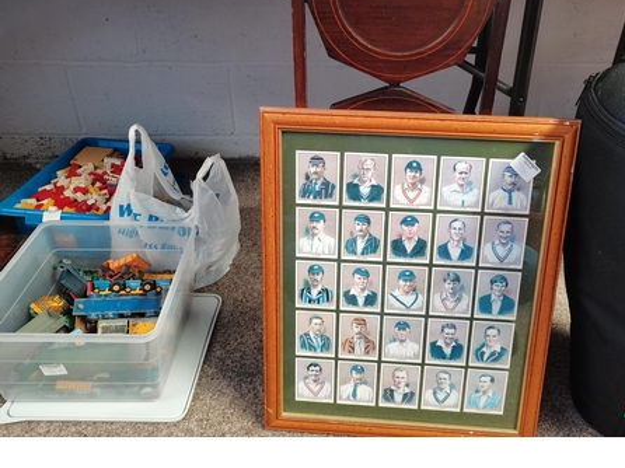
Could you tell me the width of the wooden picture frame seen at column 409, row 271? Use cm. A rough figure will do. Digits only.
45
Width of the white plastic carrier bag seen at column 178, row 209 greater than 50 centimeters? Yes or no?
No.
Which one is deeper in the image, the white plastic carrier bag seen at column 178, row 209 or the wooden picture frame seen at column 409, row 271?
white plastic carrier bag
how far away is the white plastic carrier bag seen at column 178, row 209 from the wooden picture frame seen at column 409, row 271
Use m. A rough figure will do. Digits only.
0.52
